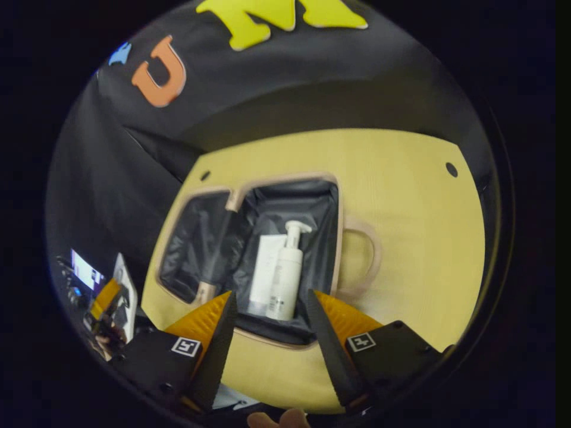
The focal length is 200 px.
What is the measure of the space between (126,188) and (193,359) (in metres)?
0.872

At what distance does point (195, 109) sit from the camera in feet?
1.558

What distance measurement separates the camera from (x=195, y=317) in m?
0.097

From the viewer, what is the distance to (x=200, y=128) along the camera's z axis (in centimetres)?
54.2

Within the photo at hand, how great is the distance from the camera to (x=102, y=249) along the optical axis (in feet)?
2.414

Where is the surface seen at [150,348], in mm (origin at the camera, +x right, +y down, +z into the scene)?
(-61, 69, 52)

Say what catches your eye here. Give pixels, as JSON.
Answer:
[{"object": "white pump bottle", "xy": [284, 274]}]

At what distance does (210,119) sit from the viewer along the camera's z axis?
0.529 m

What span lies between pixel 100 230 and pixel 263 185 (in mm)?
1037

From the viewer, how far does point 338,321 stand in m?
0.099

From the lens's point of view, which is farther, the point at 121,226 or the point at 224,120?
the point at 121,226

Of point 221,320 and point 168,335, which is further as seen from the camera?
point 221,320

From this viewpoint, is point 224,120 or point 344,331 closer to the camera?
point 344,331

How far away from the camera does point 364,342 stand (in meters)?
0.068

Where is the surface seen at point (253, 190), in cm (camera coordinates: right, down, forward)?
(-7.6, -6.6, 46.4)

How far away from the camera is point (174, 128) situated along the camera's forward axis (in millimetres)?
502

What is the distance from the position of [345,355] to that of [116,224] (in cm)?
116.1
